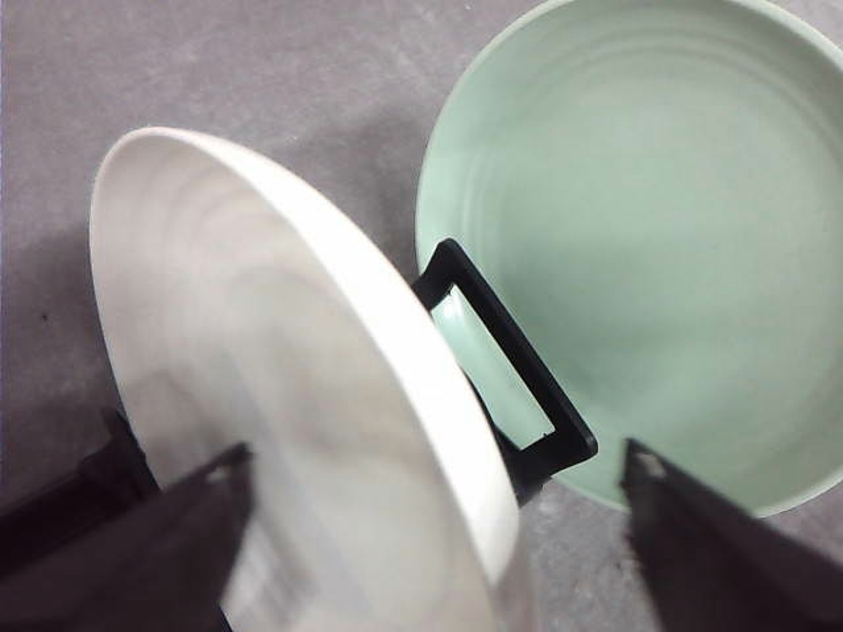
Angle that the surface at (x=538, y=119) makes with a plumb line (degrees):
18°
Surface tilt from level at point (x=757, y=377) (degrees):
71°
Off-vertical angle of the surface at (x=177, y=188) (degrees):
5°
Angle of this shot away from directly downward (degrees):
24°
